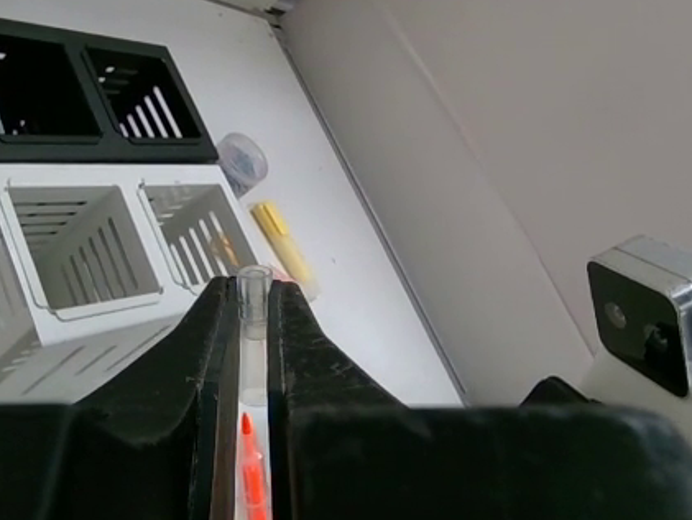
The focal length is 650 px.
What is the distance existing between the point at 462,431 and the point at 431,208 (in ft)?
2.954

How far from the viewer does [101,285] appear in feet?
1.327

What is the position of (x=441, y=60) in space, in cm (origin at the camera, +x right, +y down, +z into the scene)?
(13.2, -27.9, 89.8)

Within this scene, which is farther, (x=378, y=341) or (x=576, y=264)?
(x=576, y=264)

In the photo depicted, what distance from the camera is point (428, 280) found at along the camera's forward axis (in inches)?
36.66

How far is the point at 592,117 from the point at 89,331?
0.676 meters

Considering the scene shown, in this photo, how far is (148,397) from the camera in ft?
0.263

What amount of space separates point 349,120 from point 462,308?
12.82 inches

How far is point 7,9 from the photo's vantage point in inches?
22.02

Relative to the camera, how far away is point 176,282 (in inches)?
15.16

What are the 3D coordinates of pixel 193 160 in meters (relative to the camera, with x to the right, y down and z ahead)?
(-0.112, -0.073, 0.459)

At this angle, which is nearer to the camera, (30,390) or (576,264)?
(30,390)

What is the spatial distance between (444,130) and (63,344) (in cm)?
69.1

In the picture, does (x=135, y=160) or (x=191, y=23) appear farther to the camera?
(x=191, y=23)

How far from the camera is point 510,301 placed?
881 mm

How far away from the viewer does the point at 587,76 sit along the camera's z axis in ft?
2.616

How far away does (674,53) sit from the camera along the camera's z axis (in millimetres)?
742
